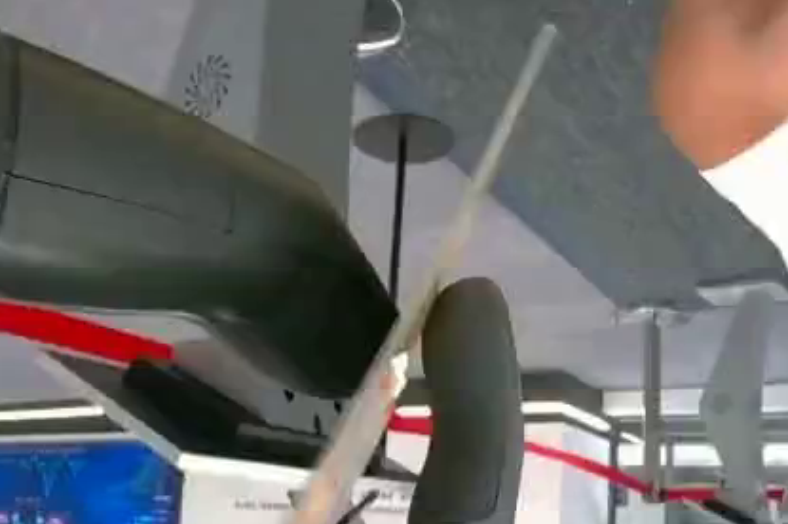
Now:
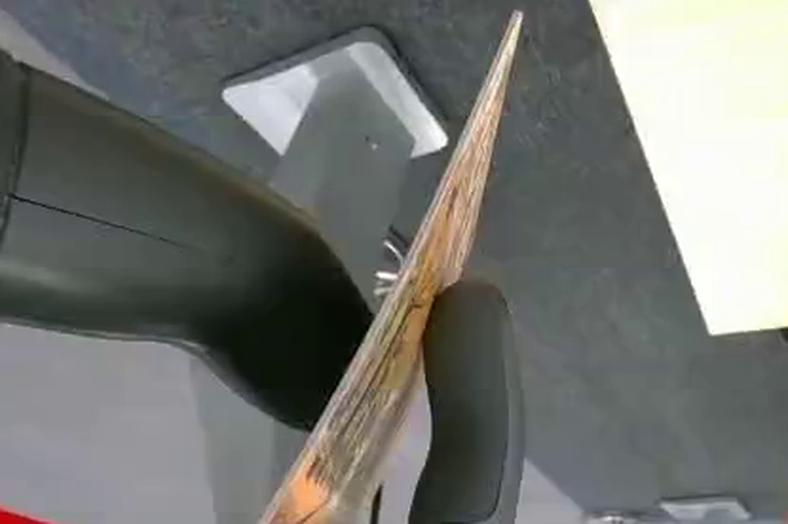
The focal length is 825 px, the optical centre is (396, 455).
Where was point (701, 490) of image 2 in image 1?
[739, 272]
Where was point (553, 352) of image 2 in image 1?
[574, 114]
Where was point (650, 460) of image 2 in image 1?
[684, 240]
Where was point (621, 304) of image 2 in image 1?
[649, 45]
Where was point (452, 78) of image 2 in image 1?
out of view
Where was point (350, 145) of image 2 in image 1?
out of view
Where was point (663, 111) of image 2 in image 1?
out of view
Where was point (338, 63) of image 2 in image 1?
out of view
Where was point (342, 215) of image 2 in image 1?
out of view
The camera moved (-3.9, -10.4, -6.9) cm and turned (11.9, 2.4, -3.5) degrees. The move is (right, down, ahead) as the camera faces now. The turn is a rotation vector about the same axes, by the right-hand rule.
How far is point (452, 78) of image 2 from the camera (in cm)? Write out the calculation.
In image 1: out of view, so can't triangulate
Depth by eye ≈ 135.5 cm
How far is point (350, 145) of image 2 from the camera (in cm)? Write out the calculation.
In image 1: out of view, so can't triangulate
Depth by eye ≈ 133.1 cm
